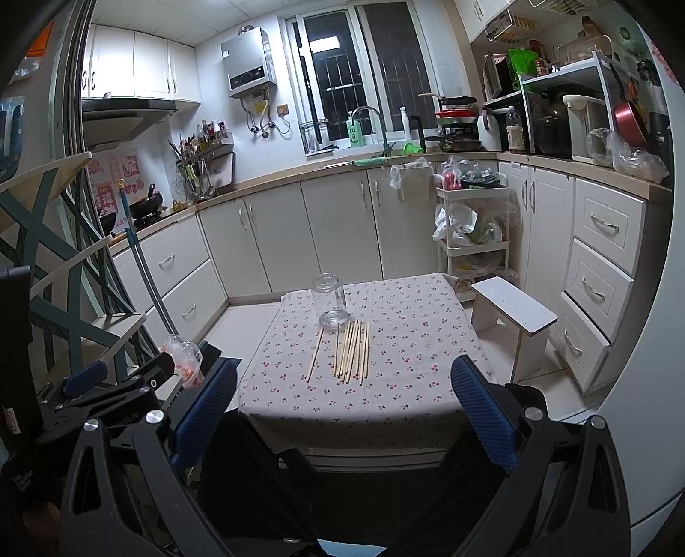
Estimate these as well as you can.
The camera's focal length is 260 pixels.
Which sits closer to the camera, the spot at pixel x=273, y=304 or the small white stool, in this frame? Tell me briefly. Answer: The small white stool, it seems.
